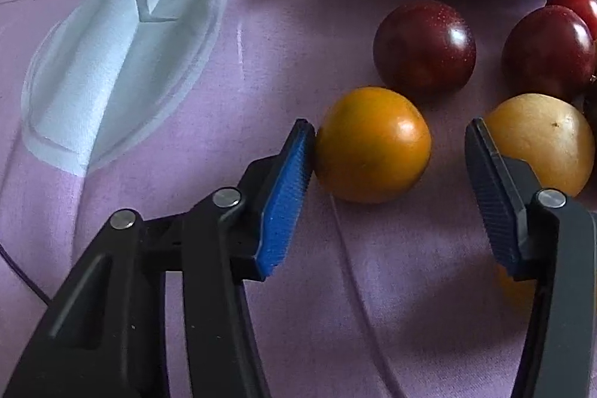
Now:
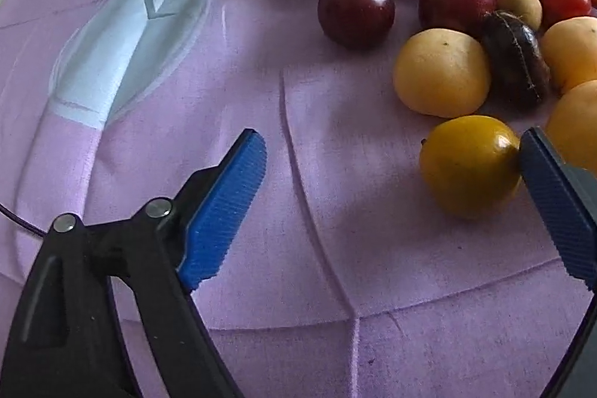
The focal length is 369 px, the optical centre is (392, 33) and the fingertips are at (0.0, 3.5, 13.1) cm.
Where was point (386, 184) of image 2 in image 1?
[463, 289]
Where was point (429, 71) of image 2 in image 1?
[534, 160]
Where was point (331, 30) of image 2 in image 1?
[390, 73]
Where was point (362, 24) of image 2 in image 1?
[435, 72]
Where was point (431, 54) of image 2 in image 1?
[539, 138]
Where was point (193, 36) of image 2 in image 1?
[199, 62]
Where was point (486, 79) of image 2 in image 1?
[591, 165]
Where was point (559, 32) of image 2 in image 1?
out of view
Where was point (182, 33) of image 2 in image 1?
[184, 57]
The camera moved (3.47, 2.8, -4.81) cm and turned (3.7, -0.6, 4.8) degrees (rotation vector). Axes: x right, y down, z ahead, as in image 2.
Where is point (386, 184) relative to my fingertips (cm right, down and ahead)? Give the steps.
Same point in image 1: (463, 289)
Lens distortion: too large to triangulate
Estimated depth ≈ 14.2 cm
Right of the camera ≈ -0.3 cm
Down from the camera ≈ 6.2 cm
From the fingertips = (right, down, depth) - fingertips = (-0.3, 6.2, 14.2) - (0.0, 3.5, 13.1) = (-0.3, 2.7, 1.1) cm
Is that point where the fingertips would close? no
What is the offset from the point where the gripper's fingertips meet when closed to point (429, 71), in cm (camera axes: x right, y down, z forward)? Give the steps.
Same point in image 1: (534, 160)
Lens distortion: too large to triangulate
Estimated depth ≈ 15.0 cm
Right of the camera = (x - centre x) · depth / focal length = (429 - 392) · 15.0 / 369 = 1.5 cm
Down from the camera = (y - centre y) · depth / focal length = (71 - 33) · 15.0 / 369 = 1.5 cm
From the fingertips = (right, down, depth) - fingertips = (1.5, 1.5, 15.0) - (0.0, 3.5, 13.1) = (1.5, -2.0, 1.9) cm
Is that point where the fingertips would close? no
